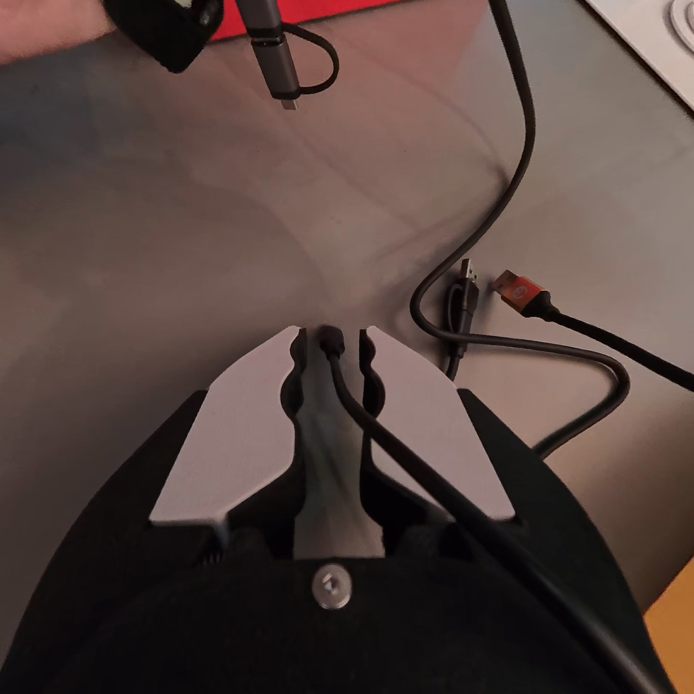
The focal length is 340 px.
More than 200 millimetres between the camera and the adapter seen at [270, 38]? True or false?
False
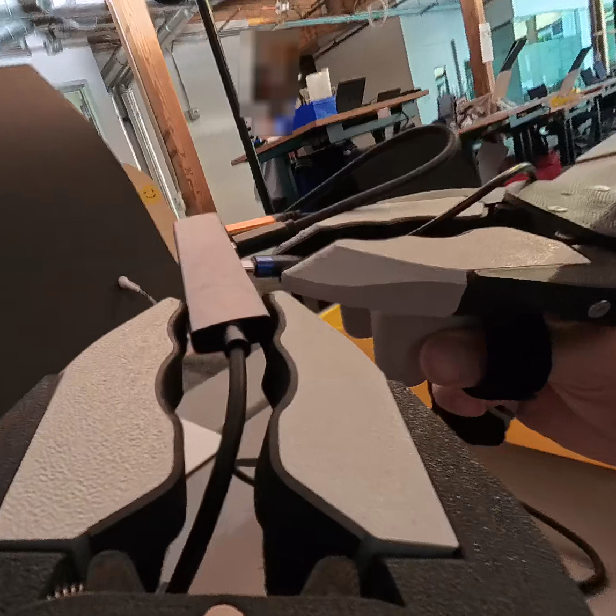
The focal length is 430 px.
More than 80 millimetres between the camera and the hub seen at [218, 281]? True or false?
True
